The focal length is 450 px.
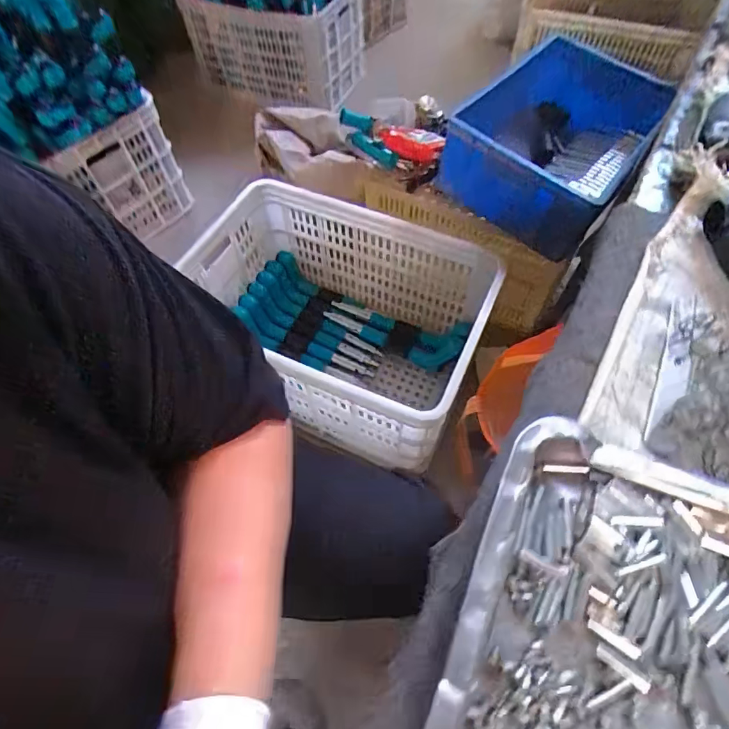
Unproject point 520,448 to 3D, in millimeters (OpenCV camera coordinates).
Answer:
(94, 51, 269)

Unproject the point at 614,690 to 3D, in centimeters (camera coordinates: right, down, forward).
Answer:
(12.8, 16.7, 22.8)

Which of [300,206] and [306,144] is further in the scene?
[306,144]

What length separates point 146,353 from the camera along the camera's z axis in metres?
0.242

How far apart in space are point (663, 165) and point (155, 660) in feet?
2.011

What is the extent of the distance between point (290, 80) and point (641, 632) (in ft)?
5.686

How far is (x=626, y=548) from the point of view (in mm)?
253

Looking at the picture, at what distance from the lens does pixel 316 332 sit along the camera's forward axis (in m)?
1.041

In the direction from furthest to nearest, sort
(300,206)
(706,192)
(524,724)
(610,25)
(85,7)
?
(610,25), (85,7), (300,206), (706,192), (524,724)

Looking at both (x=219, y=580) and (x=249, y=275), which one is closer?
(x=219, y=580)

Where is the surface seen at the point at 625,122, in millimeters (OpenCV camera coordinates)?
(514, -478, 881)

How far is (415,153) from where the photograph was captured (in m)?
0.872

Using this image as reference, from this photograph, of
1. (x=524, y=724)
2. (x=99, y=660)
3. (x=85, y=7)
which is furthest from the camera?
(x=85, y=7)

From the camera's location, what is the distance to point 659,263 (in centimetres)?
37.6

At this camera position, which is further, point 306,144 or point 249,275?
point 306,144

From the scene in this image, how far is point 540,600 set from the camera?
0.247 meters

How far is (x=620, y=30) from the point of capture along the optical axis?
1240 mm

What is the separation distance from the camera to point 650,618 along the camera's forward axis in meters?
0.241

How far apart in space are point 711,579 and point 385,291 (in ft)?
2.694

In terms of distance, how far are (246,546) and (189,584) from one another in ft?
0.139

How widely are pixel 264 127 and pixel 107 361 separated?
3.387 ft

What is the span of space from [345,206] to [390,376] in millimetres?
377

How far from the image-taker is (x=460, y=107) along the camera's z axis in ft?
2.640
